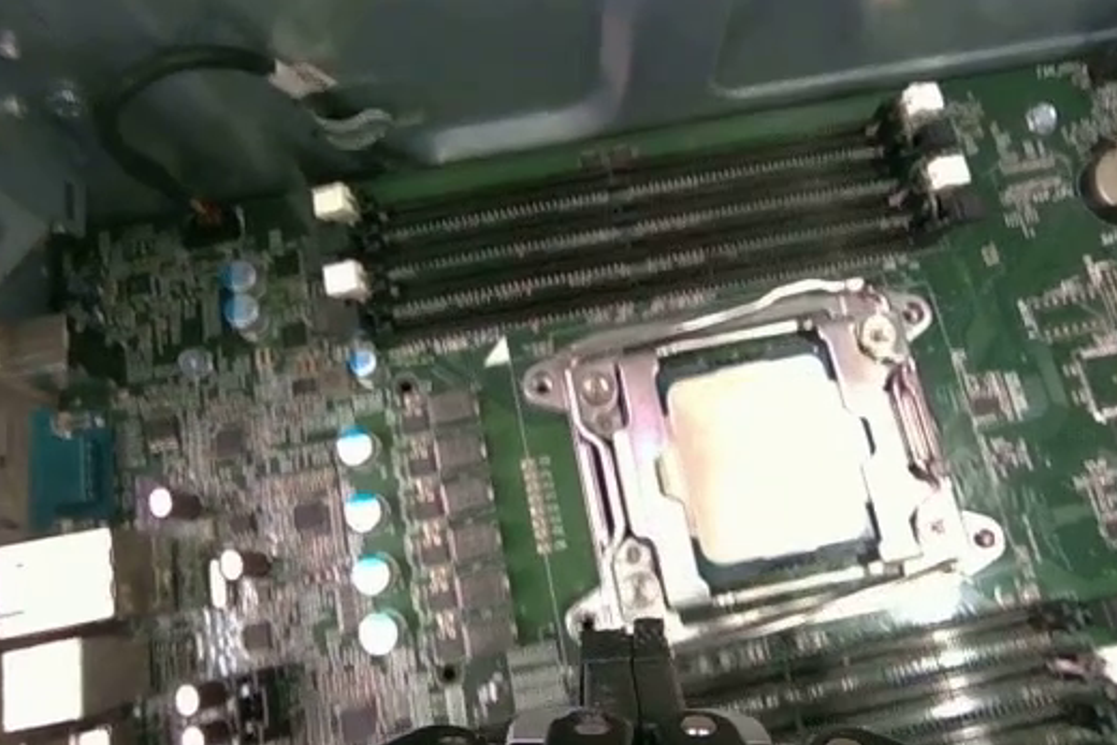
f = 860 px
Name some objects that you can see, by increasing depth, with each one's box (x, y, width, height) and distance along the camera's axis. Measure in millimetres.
1. black cable: [92, 45, 183, 170], 164 mm
2. round capacitor: [174, 681, 54, 36], 175 mm
3. round capacitor: [359, 612, 43, 45], 182 mm
4. round capacitor: [219, 547, 54, 35], 182 mm
5. round capacitor: [146, 485, 58, 37], 185 mm
6. round capacitor: [352, 554, 43, 43], 185 mm
7. black memory slot: [681, 603, 408, 97], 188 mm
8. round capacitor: [344, 492, 43, 43], 189 mm
9. round capacitor: [335, 425, 41, 43], 193 mm
10. round capacitor: [346, 341, 32, 39], 198 mm
11. round capacitor: [223, 294, 43, 45], 201 mm
12. round capacitor: [219, 258, 41, 36], 204 mm
13. round capacitor: [176, 348, 39, 32], 205 mm
14. black memory slot: [365, 161, 533, 116], 215 mm
15. black memory slot: [391, 185, 500, 113], 217 mm
16. black memory slot: [382, 122, 499, 121], 220 mm

